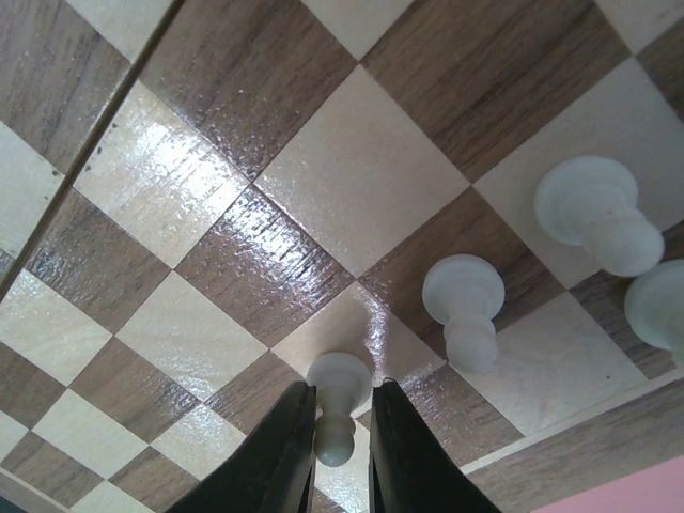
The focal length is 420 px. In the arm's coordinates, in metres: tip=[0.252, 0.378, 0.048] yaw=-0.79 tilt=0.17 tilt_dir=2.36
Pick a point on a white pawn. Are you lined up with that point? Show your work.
White pawn: pixel (585, 198)
Going straight down, the gripper lands at: (347, 404)
Gap right in the image ≈ 0.039 m
Gap up in the image ≈ 0.052 m
Image right, in the arm's axes = (cos(yaw), sin(yaw)) = (cos(-0.79), sin(-0.79)) = (0.704, -0.710)
Image up, in the arm's axes = (-sin(yaw), cos(yaw)) = (0.710, 0.704)
Move = gap right * image right + gap up * image up = 0.039 * (0.704, -0.710) + 0.052 * (0.710, 0.704) = (0.064, 0.009) m
New position = tip + move = (0.252, 0.378) + (0.064, 0.009) = (0.316, 0.387) m
Distance to move = sqrt(0.064^2 + 0.009^2) = 0.065 m
Lined up (within 0.02 m)? 0.065 >= 0.02, so no
